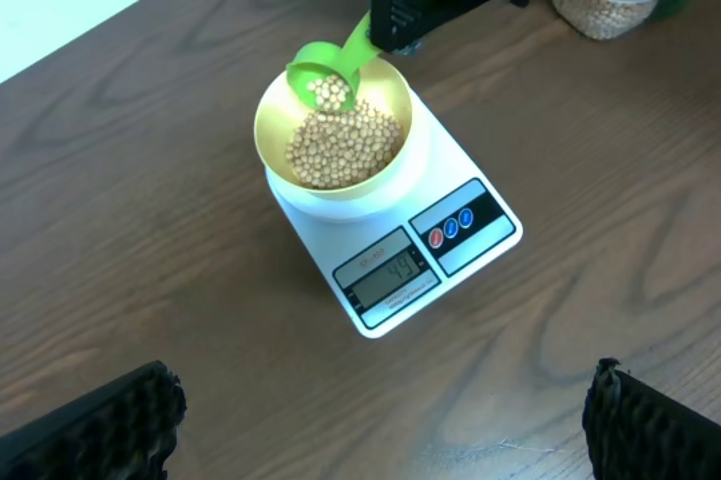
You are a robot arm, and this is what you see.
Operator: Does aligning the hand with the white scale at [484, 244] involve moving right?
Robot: yes
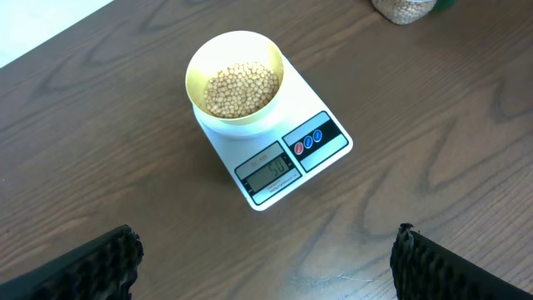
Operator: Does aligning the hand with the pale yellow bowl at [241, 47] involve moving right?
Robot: no
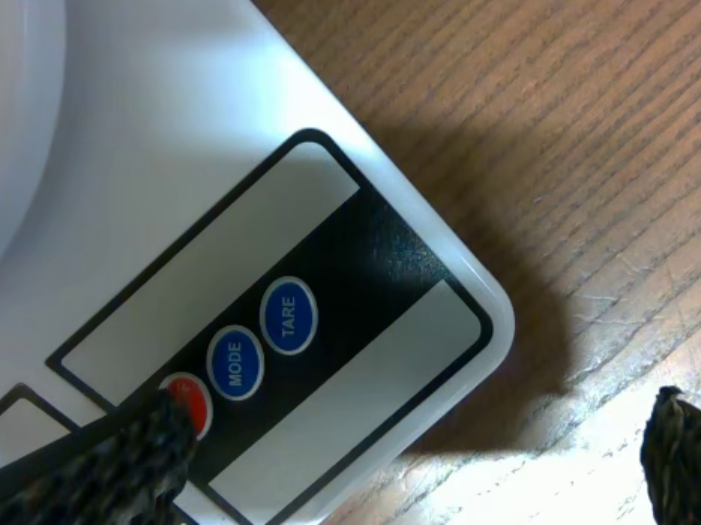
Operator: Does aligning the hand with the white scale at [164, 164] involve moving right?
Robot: no
